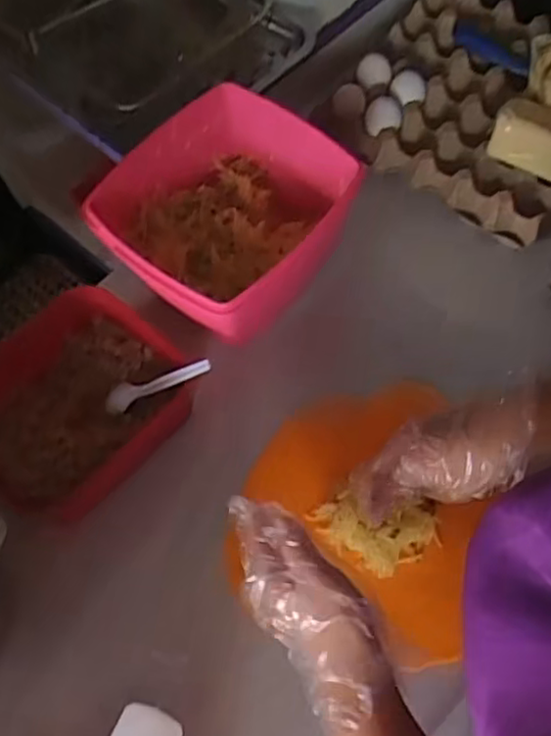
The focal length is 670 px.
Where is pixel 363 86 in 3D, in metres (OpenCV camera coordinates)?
(0.101, -0.316, 0.797)

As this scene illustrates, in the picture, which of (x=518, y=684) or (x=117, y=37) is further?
(x=117, y=37)

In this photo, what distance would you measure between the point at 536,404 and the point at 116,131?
0.51m

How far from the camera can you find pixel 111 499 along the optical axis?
61.4cm

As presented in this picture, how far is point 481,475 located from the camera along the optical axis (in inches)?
18.06

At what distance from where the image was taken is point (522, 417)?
1.467ft

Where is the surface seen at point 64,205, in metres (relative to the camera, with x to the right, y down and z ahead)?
(-0.342, -0.260, 1.145)

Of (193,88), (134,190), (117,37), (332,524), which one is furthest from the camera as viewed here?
(117,37)

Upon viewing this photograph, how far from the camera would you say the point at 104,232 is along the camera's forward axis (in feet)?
2.03

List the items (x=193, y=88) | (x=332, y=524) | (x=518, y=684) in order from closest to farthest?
(x=518, y=684), (x=332, y=524), (x=193, y=88)

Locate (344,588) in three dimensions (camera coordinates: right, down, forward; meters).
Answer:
(0.044, 0.138, 0.409)

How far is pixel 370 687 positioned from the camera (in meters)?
0.37

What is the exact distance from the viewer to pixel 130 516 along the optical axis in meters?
0.62

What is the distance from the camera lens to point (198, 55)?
0.79 meters

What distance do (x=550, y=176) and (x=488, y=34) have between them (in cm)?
23.7

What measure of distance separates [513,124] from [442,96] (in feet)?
0.42

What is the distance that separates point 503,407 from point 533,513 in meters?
0.19

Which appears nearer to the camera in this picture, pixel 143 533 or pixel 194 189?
pixel 143 533

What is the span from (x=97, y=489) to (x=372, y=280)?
35.1cm

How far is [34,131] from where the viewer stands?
0.97 meters

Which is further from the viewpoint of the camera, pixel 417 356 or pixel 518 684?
pixel 417 356

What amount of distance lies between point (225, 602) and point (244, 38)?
61.2 centimetres

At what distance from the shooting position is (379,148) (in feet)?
2.49
